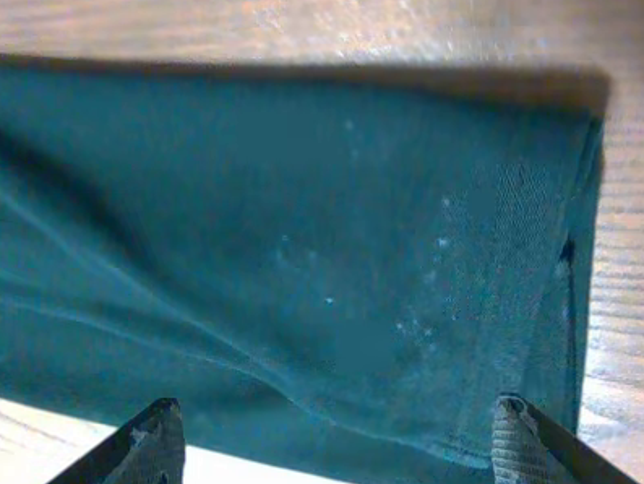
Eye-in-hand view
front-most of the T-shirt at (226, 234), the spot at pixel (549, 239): The spot at pixel (549, 239)
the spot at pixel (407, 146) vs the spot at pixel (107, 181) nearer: The spot at pixel (407, 146)
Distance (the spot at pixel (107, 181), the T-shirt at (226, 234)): 2.3 in
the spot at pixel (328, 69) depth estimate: 7.2 in
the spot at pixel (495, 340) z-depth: 7.2 in
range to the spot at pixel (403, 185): 7.0 in
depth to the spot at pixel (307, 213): 7.7 in
